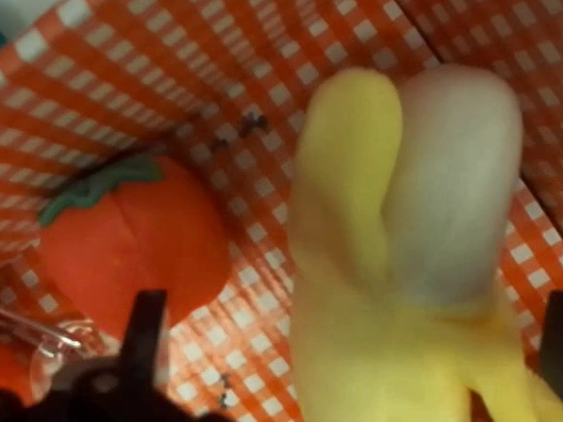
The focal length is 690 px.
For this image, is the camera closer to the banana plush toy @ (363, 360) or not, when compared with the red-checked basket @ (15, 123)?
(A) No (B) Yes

A

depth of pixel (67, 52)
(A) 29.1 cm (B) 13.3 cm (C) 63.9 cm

B

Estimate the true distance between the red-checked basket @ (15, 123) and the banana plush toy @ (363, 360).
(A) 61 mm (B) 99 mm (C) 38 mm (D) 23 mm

B

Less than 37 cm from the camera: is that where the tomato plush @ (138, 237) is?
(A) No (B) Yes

B

